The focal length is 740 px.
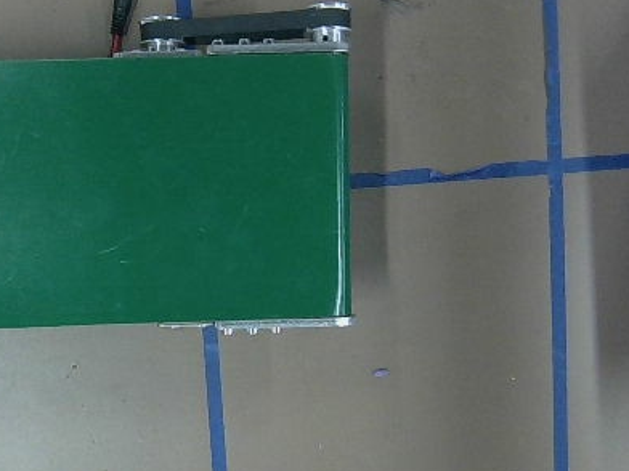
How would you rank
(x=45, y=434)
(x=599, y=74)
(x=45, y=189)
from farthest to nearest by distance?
(x=599, y=74) > (x=45, y=434) > (x=45, y=189)

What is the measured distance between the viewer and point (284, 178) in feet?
1.390

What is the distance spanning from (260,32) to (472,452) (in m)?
0.315

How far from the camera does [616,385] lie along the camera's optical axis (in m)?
0.530

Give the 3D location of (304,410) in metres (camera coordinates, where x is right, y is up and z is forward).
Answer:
(-0.007, -0.120, 0.502)

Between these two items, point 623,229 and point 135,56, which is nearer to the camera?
point 135,56

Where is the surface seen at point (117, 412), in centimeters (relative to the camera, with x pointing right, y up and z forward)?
(-13.2, -11.9, 48.5)

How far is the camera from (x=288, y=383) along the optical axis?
1.638ft

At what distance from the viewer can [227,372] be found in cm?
49.3

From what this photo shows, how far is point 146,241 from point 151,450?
162 millimetres

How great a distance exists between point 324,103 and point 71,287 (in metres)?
0.177

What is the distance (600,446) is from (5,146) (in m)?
0.440

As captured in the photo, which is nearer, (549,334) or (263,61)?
(263,61)

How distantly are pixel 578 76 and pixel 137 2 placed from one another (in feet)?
0.957

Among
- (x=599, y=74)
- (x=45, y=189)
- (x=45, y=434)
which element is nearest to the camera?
(x=45, y=189)

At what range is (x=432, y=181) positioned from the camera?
50.5cm

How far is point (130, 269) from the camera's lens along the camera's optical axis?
415mm

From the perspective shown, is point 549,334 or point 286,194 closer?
point 286,194

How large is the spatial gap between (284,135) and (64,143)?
0.123 metres

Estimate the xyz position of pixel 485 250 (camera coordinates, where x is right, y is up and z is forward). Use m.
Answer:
(0.114, -0.011, 0.512)

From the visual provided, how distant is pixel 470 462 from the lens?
51.9 cm

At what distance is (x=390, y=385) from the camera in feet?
1.670

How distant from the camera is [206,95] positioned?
415 mm
